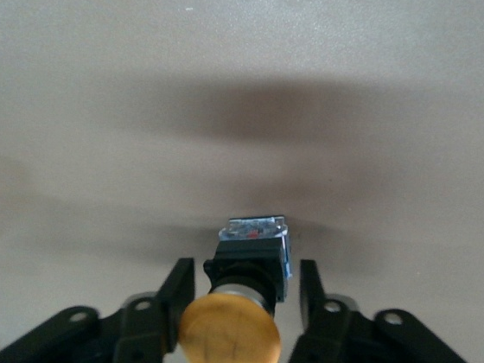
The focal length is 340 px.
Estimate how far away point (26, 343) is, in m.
0.096
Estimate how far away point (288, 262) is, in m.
0.178
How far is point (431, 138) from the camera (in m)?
0.171
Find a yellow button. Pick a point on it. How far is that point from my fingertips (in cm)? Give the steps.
Where the fingertips would meet: pixel (248, 278), depth: about 16.4 cm
Yellow button: pixel (223, 328), depth: about 11.5 cm
Ahead = object depth - fingertip depth = 11.5 - 16.4 = -4.9 cm
Right of the fingertips: about -0.6 cm
Down from the fingertips: about 0.0 cm
Distance = sqrt(ahead^2 + right^2 + down^2) = sqrt((-4.9)^2 + (-0.6)^2 + 0.0^2) = 4.9 cm
